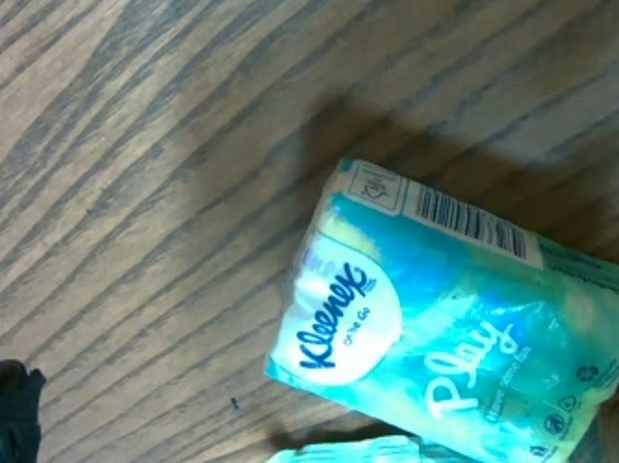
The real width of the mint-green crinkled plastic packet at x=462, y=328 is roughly 7.4 cm.
